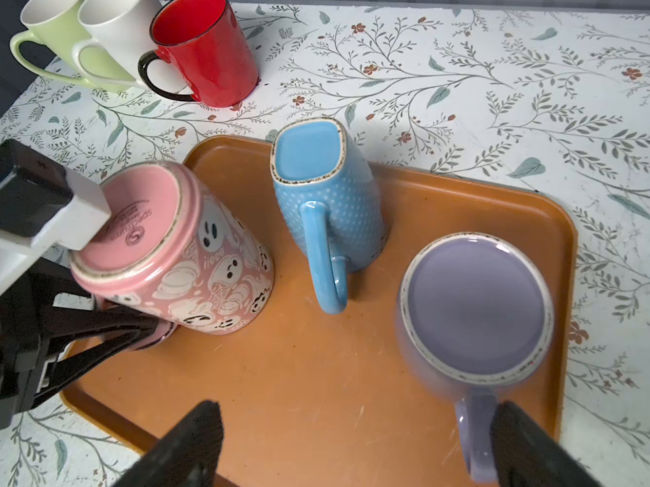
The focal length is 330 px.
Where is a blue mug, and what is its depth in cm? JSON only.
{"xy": [326, 189], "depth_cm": 19.8}
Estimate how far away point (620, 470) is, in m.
0.197
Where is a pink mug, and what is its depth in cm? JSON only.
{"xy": [174, 260], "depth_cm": 18.7}
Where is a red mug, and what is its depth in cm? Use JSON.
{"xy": [219, 47], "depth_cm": 34.4}
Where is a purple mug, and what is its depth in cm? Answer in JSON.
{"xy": [476, 303], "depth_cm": 16.8}
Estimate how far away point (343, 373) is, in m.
0.246
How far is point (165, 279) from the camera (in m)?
0.190
